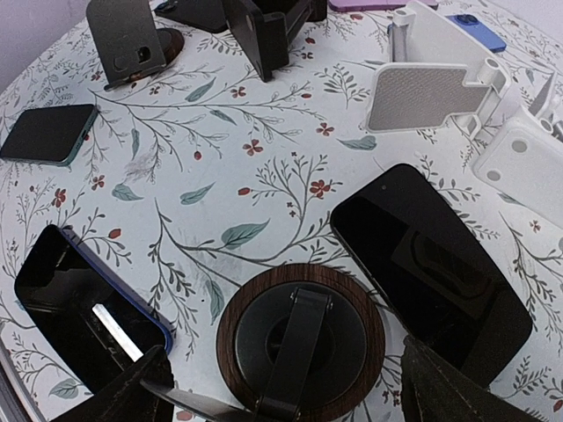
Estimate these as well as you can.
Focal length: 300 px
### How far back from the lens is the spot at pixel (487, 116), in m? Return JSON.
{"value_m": 0.187}

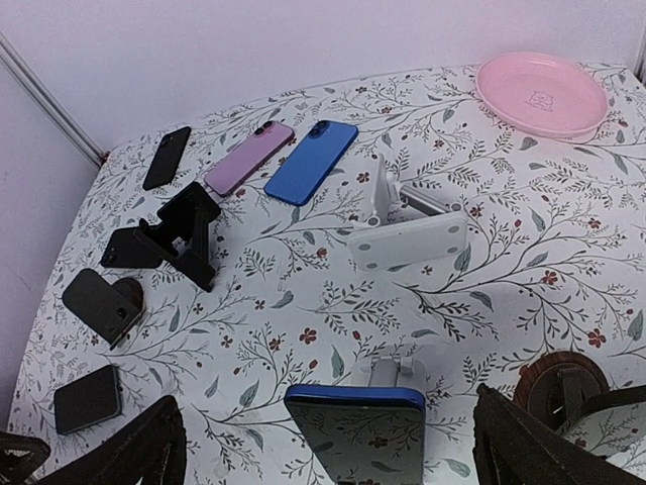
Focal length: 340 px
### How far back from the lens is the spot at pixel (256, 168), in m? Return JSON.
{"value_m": 0.481}

